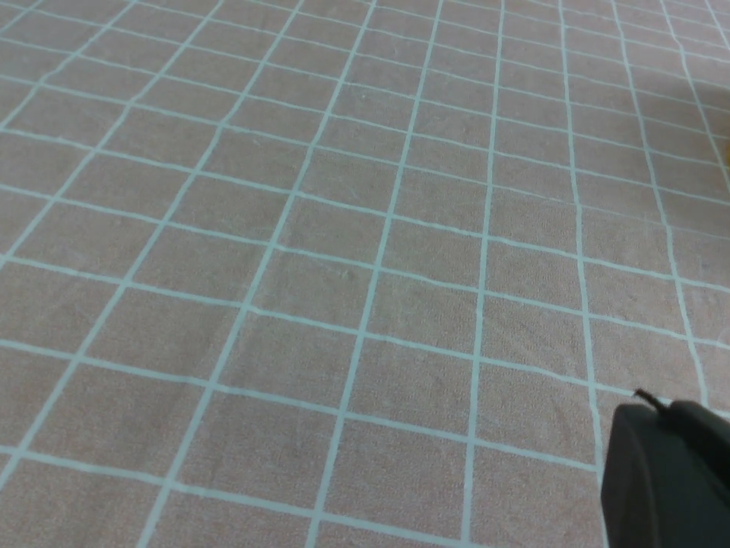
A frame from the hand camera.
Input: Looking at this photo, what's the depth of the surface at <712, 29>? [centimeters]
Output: It's roughly 58.8 cm from the lens.
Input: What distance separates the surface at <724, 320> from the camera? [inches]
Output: That's 13.1 in.
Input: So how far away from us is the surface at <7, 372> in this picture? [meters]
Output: Around 0.247 m.
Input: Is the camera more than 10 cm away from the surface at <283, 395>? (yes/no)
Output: yes
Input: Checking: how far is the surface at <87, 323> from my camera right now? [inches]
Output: The depth is 10.6 in.
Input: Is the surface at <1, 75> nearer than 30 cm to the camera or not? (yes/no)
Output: no
